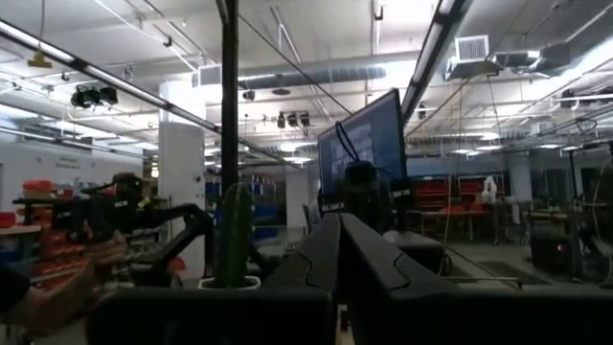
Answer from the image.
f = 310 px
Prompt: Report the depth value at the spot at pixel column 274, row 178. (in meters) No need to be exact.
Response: 5.05 meters

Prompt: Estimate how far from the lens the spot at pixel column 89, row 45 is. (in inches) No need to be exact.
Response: 124 inches

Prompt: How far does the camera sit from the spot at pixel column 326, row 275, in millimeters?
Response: 64 millimeters

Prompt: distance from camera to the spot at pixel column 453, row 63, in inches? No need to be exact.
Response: 132 inches

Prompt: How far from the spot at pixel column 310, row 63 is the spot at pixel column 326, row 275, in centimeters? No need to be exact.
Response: 372 centimeters

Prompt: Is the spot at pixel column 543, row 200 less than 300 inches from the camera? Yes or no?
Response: yes

